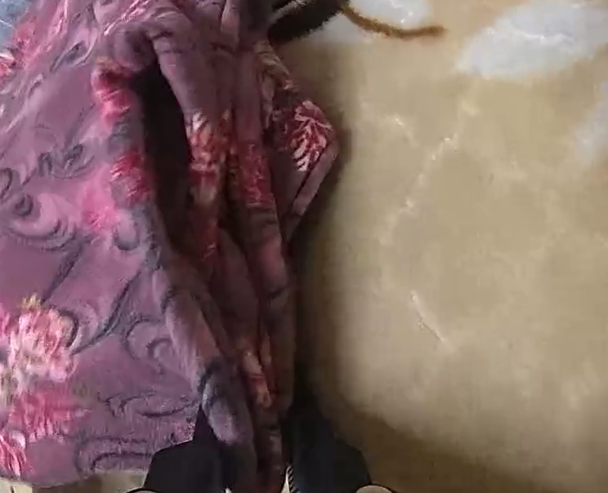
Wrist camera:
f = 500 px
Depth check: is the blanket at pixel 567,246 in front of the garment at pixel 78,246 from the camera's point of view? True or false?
true

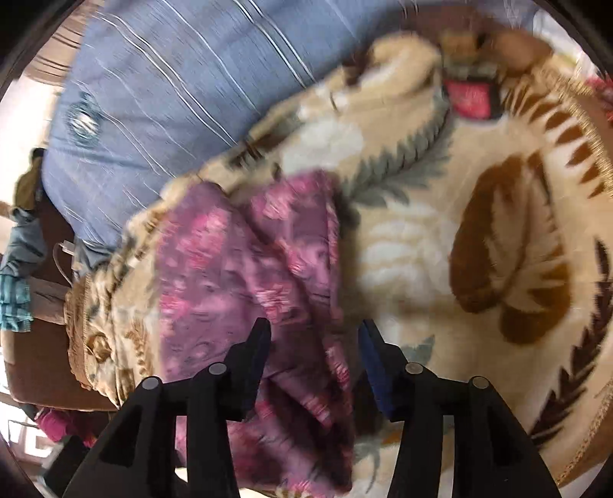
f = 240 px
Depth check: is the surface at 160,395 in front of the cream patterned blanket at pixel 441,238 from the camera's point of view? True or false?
true

